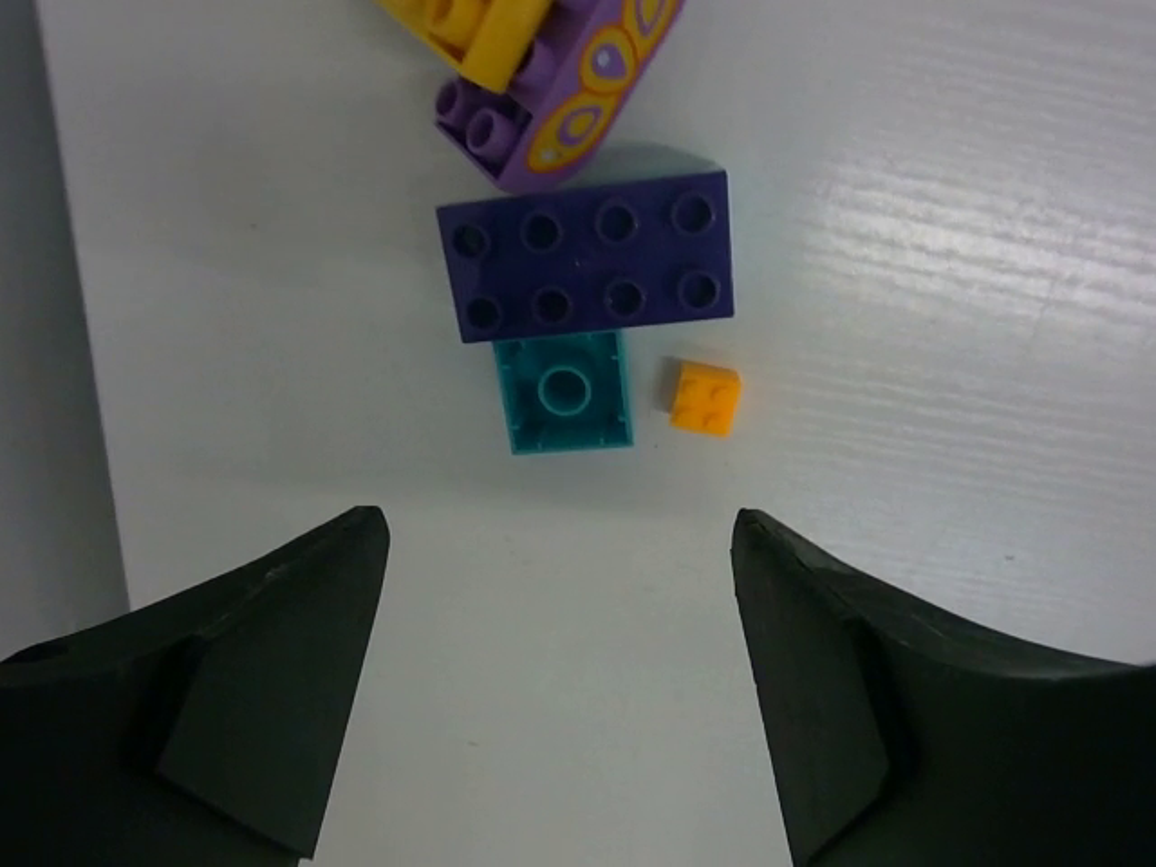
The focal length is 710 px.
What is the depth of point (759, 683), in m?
0.127
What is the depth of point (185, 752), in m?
0.077
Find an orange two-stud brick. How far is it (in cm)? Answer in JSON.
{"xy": [708, 389], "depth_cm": 19.1}
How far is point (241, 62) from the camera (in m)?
0.180
